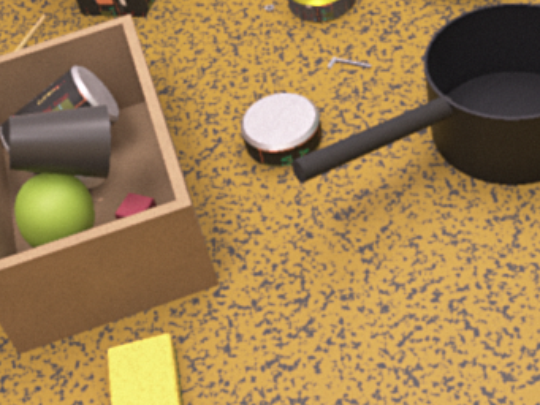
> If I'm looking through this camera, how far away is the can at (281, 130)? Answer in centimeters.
About 101.2cm.
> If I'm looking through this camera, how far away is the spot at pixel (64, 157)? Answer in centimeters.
About 88.8cm.
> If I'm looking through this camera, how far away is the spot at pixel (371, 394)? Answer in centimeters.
About 83.6cm.
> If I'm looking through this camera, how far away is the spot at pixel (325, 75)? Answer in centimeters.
About 110.8cm.
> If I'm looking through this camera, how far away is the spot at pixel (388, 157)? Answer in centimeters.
About 100.9cm.
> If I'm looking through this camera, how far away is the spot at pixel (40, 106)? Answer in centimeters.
About 100.5cm.
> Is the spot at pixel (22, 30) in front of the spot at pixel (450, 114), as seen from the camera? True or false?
False.
